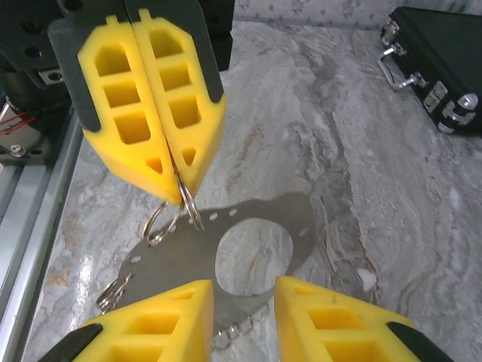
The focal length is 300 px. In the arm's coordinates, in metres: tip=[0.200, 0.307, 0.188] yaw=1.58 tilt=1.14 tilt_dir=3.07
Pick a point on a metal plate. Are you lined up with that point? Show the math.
Metal plate: at (183, 259)
Where the gripper would land if it went straight down: below the picture
Error right in the picture: about -0.031 m
Error up in the picture: about 0.087 m
Picture right, in the arm's axes = (cos(yaw), sin(yaw)) = (cos(1.58), sin(1.58)) = (-0.009, 1.000)
Picture up, in the arm's axes = (-sin(yaw), cos(yaw)) = (-1.000, -0.009)
Move = error right * picture right + error up * picture up = -0.031 * (-0.009, 1.000) + 0.087 * (-1.000, -0.009) = (-0.087, -0.032) m
Goal = tip + move = (0.200, 0.307) + (-0.087, -0.032) = (0.113, 0.275) m
Distance to move = sqrt((-0.087)^2 + (-0.032)^2) = 0.093 m
Lined up (within 0.02 m)? 0.093 >= 0.02, so no
